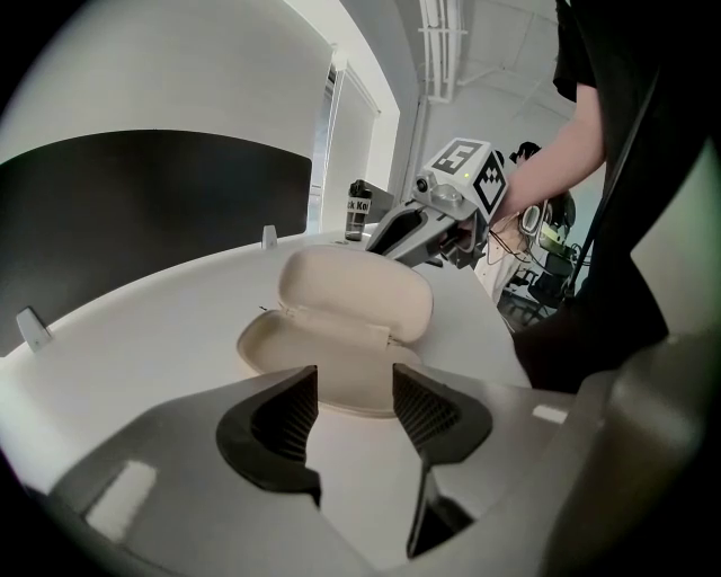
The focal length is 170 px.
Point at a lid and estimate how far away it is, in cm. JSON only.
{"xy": [356, 285], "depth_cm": 20.0}
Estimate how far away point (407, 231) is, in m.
0.23
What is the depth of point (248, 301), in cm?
21.5
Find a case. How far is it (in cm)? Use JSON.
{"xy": [349, 316], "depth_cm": 19.9}
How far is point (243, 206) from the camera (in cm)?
31.3
